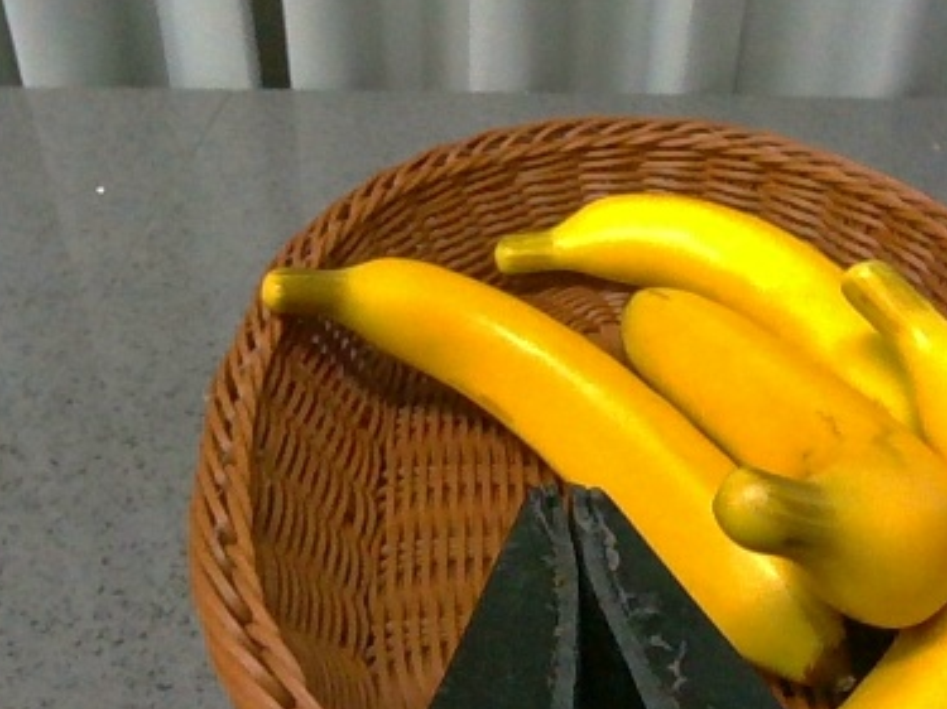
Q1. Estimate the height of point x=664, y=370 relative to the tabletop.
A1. 3.7 cm

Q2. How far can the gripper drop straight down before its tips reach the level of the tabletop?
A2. 16.9 cm

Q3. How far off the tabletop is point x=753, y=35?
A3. 2.9 cm

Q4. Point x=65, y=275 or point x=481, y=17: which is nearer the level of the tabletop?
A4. point x=65, y=275

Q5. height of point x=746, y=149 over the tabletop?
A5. 6.8 cm

